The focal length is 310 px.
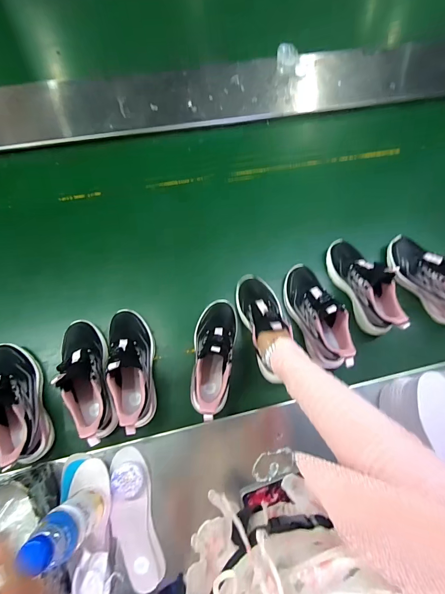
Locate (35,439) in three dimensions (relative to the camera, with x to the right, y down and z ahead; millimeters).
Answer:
(-356, 271, 605)

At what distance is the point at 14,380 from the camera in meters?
0.628

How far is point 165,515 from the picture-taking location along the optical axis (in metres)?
0.651

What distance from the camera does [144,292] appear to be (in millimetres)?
862

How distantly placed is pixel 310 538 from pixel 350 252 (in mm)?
588

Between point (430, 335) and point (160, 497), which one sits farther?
point (430, 335)

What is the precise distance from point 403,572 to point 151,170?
2.945 feet

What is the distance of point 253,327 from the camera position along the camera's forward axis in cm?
66.6

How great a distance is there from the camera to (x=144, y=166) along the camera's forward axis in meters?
0.860

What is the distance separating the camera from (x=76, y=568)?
541 mm

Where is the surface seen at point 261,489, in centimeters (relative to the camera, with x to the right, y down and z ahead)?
(7.6, 37.1, 62.0)

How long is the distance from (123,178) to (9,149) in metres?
0.342

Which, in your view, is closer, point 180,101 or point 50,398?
point 50,398

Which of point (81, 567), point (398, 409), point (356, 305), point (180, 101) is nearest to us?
point (81, 567)

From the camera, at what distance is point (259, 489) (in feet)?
2.030

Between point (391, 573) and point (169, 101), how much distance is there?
3.545 ft

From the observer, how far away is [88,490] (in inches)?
22.79

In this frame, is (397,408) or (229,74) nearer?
(397,408)

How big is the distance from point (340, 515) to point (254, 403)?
38.7 cm

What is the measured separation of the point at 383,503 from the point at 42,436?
60.9 centimetres

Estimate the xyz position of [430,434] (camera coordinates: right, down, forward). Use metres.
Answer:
(0.365, 0.241, 0.563)

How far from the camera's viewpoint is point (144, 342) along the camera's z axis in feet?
2.277

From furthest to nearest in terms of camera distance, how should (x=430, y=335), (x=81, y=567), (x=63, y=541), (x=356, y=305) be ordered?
1. (x=430, y=335)
2. (x=356, y=305)
3. (x=81, y=567)
4. (x=63, y=541)
